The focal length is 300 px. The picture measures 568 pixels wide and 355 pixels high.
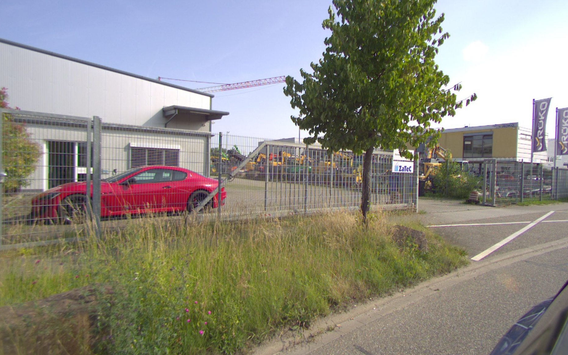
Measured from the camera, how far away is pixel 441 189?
65.5 ft

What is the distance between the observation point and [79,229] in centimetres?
551

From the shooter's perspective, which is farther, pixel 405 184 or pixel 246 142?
pixel 405 184

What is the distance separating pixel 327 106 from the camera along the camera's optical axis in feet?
16.7

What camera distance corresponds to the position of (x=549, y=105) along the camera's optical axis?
17.7 meters

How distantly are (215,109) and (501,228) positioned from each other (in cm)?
2032

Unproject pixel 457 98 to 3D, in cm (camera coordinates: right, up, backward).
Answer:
(284, 125, -503)

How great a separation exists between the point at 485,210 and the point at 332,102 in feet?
36.4

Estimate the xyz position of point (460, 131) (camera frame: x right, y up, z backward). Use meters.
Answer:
(25.45, 6.33, -44.21)

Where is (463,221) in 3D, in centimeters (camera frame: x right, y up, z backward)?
(543, -129, -931)

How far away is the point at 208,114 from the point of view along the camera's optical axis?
26772 mm

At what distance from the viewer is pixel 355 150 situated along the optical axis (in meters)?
6.37

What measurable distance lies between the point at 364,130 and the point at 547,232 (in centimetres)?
690

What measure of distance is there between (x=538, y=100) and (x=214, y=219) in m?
21.2

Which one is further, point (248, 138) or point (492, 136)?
point (492, 136)

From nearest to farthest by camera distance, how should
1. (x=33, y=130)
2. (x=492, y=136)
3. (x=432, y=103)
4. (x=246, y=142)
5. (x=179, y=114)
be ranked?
(x=432, y=103) < (x=246, y=142) < (x=33, y=130) < (x=179, y=114) < (x=492, y=136)

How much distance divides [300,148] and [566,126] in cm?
2182

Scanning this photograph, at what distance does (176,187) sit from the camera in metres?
8.26

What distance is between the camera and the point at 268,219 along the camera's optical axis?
310 inches

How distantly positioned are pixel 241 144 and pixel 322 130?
6.58 feet

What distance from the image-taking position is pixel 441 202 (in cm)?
1534

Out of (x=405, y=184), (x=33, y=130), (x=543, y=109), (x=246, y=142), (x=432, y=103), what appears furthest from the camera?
(x=543, y=109)

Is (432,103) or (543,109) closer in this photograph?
(432,103)
